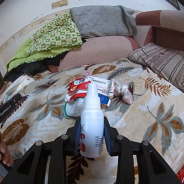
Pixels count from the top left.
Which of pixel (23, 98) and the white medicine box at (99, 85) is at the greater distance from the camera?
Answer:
The more distant is pixel (23, 98).
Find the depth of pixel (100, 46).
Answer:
I'd estimate 59.5 cm.
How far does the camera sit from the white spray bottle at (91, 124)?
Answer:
About 9.4 cm.
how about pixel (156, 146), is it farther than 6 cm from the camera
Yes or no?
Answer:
yes
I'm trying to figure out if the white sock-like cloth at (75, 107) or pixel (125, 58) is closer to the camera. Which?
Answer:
Should be the white sock-like cloth at (75, 107).
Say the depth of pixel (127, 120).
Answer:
Estimated at 19.9 cm.
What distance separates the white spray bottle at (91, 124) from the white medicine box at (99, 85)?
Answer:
About 19.5 cm.
